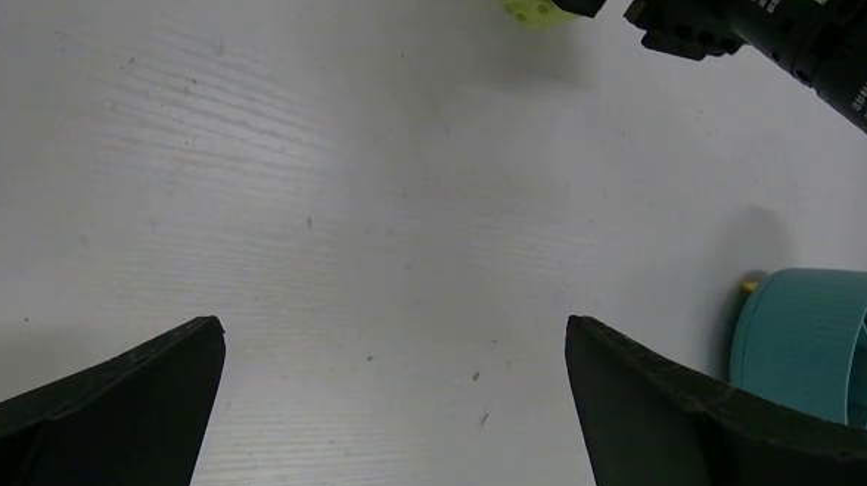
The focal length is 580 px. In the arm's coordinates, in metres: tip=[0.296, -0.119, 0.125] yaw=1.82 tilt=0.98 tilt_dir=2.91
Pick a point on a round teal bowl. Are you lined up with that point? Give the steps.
Round teal bowl: at (807, 339)
Spot straight below the gripper: (247, 292)
Gap right in the image: about 0.381 m
Gap up in the image: about -0.055 m
Image right, in the arm's axes = (cos(yaw), sin(yaw)) = (cos(1.82), sin(1.82)) = (-0.247, 0.969)
Image up, in the arm's axes = (-sin(yaw), cos(yaw)) = (-0.969, -0.247)
Move = gap right * image right + gap up * image up = 0.381 * (-0.247, 0.969) + (-0.055) * (-0.969, -0.247) = (-0.041, 0.383) m
New position = tip + move = (0.296, -0.119) + (-0.041, 0.383) = (0.255, 0.264) m
Length of the move = sqrt((-0.041)^2 + 0.383^2) = 0.385 m
Lined up (within 0.02 m)? 0.385 >= 0.02, so no
